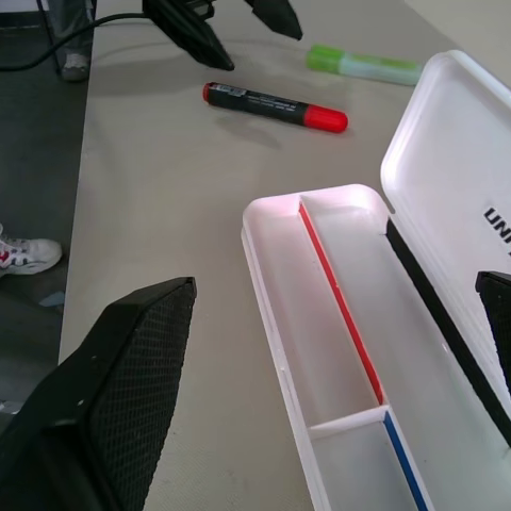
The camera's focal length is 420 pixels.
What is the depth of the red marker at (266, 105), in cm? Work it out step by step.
Real size ≈ 12.6 cm
Edge pixels: (204, 91), (347, 124)
Size in the image = √((347 − 204)² + (124 − 91)²) = 147 px
Depth = focal length × real size / size in the image = 420 × 12.6 / 147 = 36.0 cm
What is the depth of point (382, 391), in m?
0.195
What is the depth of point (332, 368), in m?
0.212
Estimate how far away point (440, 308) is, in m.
0.226
